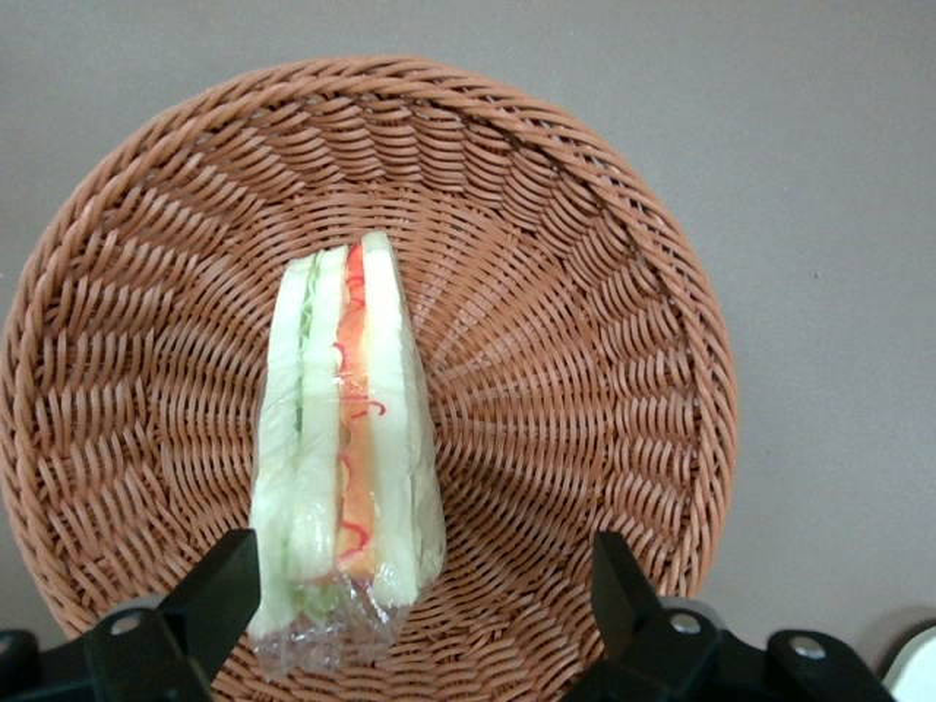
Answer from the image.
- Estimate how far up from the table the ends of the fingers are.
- I'd estimate 11.8cm.
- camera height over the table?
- It's 27.7cm up.
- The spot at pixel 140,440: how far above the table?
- Its height is 1.5cm.
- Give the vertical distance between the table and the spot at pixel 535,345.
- It's 1.9cm up.
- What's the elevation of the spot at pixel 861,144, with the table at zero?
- It's 0.0cm up.
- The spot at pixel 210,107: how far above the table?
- Its height is 5.7cm.
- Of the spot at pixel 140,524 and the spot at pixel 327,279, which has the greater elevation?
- It's the spot at pixel 327,279.
